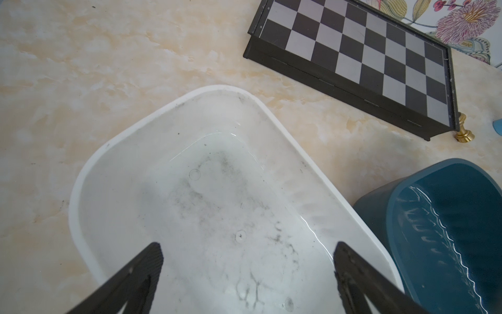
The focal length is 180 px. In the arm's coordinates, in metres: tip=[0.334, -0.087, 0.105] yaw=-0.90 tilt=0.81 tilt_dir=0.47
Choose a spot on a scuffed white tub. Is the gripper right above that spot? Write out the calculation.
Scuffed white tub: pixel (204, 181)
Where the gripper would land: (230, 235)
Gap right in the picture ≈ -0.030 m
Gap up in the picture ≈ 0.052 m
Picture right, in the arm's axes = (cos(yaw), sin(yaw)) = (cos(-0.90), sin(-0.90)) = (0.622, -0.783)
Picture up, in the arm's axes = (-sin(yaw), cos(yaw)) = (0.783, 0.622)
Move = gap right × picture right + gap up × picture up = -0.030 × (0.622, -0.783) + 0.052 × (0.783, 0.622) = (0.022, 0.056) m
Goal = tip + move = (0.334, -0.087) + (0.022, 0.056) = (0.356, -0.031) m
Length of the move = √(0.022² + 0.056²) = 0.060 m
Lined up (within 0.02 m)? 0.060 ≥ 0.02, so no
